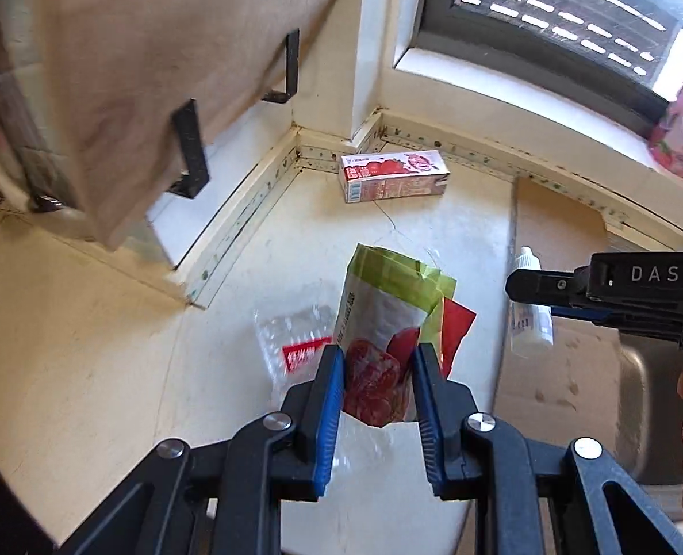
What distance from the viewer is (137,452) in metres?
0.271

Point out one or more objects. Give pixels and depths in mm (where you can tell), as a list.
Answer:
- snack pouch [380, 332]: 120 mm
- clear plastic wrapper [294, 343]
- counter [87, 366]: 313 mm
- red juice carton [394, 176]: 417 mm

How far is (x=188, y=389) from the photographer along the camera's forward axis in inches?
12.22

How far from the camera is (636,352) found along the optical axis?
0.511 metres

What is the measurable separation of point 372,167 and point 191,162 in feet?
0.822

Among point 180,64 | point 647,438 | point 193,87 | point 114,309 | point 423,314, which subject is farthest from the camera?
point 647,438

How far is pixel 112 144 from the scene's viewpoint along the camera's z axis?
0.480ft

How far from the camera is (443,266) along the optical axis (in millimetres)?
393

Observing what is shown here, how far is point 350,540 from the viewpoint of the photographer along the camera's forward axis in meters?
0.241

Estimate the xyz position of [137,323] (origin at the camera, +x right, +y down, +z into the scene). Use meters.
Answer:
(-0.227, 0.052, 0.344)

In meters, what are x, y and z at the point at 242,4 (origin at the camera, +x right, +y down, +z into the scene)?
(-0.065, -0.166, 0.165)

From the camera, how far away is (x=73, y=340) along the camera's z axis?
32.7cm

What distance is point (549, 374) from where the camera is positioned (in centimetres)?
31.3

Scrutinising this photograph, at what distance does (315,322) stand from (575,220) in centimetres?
39.9

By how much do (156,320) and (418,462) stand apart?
0.983ft

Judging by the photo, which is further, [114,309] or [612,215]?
[612,215]

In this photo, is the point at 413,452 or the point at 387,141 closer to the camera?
the point at 413,452

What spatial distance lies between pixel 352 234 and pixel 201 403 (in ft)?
0.820
